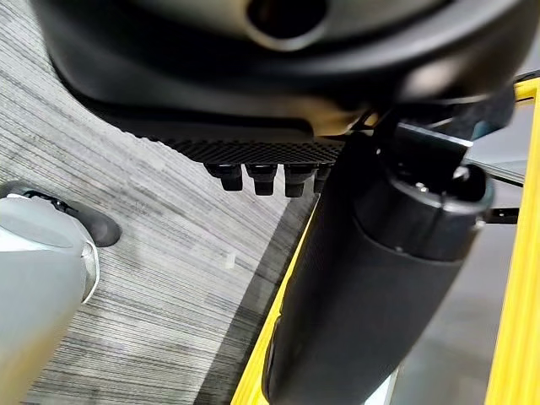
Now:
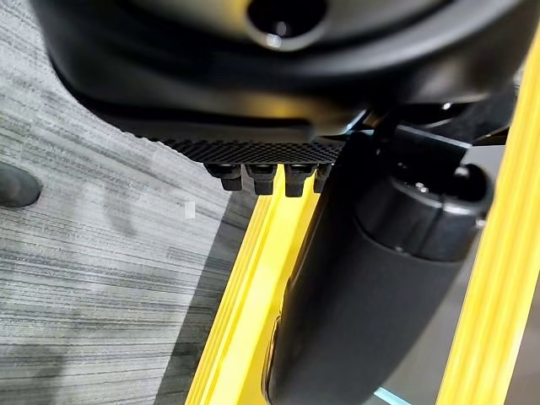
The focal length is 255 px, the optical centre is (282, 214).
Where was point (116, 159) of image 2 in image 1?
[181, 215]
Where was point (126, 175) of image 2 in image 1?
[185, 227]
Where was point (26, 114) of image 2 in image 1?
[123, 175]
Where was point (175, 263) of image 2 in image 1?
[210, 309]
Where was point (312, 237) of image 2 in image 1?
on the gripper
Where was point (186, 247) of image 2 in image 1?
[222, 295]
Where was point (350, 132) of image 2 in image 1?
on the gripper
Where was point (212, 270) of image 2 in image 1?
[241, 319]
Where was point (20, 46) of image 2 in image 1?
hidden
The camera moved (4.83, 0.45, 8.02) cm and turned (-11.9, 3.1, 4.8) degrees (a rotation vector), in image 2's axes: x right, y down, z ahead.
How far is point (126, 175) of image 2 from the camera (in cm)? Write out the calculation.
In image 1: (185, 227)
Lens distortion: small
Without the rotation = (185, 227) rotated by (11.9, -3.1, -4.8) degrees = (167, 182)
Disparity in x = 167 - 126 = 41 px
Pixels from centre = 167 - 282 = -115 px
Depth = (focal length · move right - pixels from centre · move ahead) / disparity = (255 · 4.83 - (-115) · 8.02) / 41 = (1231.65 - (-922.3)) / 41 = 2153.95 / 41 = 52.5 cm
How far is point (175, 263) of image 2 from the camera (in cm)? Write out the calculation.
In image 1: (210, 309)
Lens distortion: small
Without the rotation = (210, 309) rotated by (11.9, -3.1, -4.8) degrees = (205, 259)
Disparity in x = 205 - 175 = 30 px
Pixels from centre = 205 - 282 = -77 px
Depth = (focal length · move right - pixels from centre · move ahead) / disparity = (255 · 4.83 - (-77) · 8.02) / 30 = (1231.65 - (-617.54)) / 30 = 1849.19 / 30 = 61.6 cm
